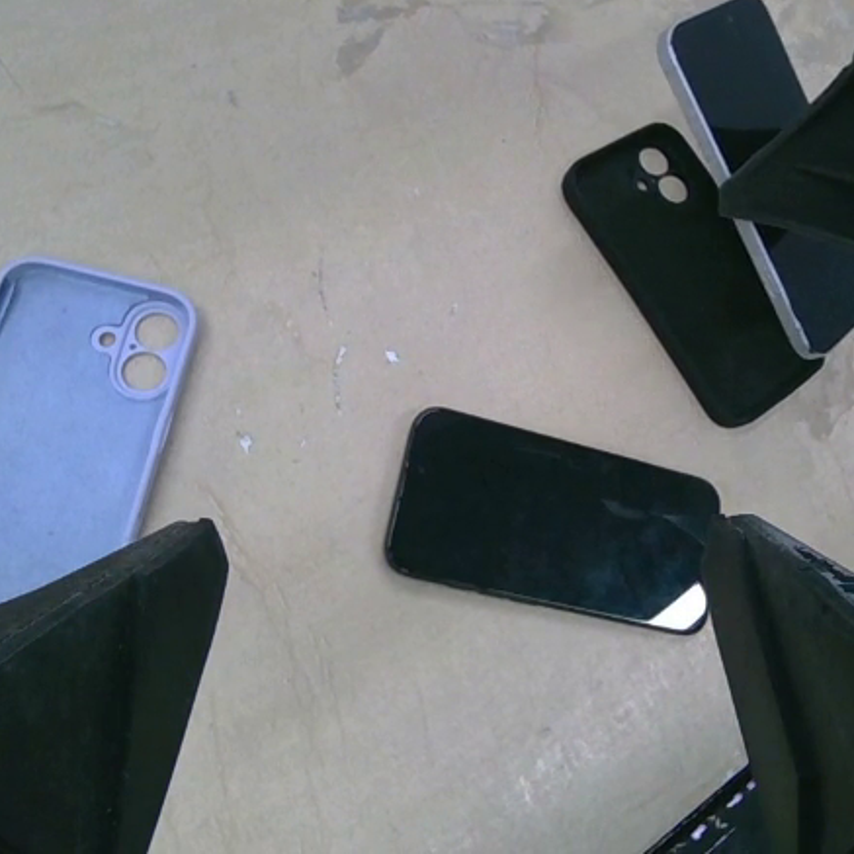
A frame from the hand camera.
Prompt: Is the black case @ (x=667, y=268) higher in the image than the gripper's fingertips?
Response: Yes.

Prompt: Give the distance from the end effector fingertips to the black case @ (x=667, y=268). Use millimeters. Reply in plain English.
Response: About 289 millimeters straight-line.

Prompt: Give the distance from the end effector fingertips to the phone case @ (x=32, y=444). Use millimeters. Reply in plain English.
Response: About 232 millimeters straight-line.

